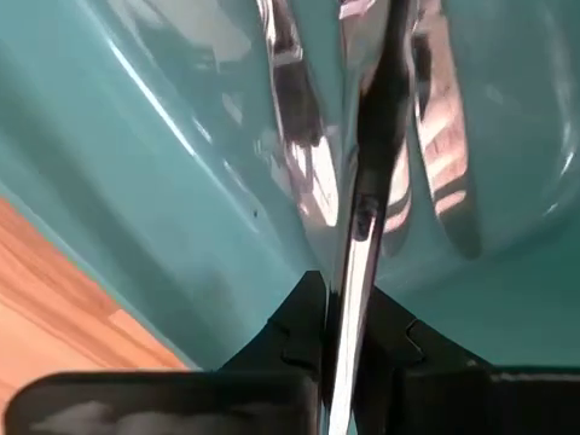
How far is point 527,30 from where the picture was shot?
0.144 meters

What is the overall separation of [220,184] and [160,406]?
139 mm

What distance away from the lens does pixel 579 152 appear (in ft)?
0.537

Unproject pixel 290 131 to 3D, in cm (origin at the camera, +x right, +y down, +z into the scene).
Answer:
(0.0, -3.5, 15.9)

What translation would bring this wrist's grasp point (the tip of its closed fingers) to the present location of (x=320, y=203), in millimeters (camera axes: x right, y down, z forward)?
(1, -25, 67)

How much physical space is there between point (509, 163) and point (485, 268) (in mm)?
50

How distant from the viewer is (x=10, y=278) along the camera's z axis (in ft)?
0.630

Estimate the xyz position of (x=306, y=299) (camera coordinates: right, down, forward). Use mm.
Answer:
(4, 18, 85)

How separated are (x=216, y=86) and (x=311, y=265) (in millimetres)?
93

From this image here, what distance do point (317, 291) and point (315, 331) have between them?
20mm

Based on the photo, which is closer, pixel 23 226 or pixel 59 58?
pixel 59 58

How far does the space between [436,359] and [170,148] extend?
0.436 feet

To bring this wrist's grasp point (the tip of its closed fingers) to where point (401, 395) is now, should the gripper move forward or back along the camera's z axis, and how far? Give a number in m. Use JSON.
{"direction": "back", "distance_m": 0.052}

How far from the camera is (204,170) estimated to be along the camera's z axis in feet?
0.542

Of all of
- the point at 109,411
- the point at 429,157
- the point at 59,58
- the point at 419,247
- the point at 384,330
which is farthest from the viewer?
the point at 419,247

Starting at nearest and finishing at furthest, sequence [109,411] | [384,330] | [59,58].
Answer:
[109,411], [384,330], [59,58]

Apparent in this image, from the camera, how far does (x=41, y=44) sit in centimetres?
14.0

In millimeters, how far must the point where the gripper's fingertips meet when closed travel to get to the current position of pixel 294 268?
85

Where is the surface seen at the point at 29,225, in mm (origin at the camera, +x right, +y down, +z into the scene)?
(-120, 4, 179)

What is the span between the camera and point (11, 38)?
14.0 centimetres

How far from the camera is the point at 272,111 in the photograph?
0.509 ft

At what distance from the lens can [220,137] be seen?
160 millimetres

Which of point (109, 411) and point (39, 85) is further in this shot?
point (39, 85)

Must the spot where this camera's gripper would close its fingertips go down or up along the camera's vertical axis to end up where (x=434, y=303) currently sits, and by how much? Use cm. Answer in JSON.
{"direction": "down", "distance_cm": 2.1}

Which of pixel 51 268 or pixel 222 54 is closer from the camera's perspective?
pixel 222 54

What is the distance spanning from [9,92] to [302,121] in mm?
113

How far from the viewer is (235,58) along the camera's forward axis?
0.145 metres
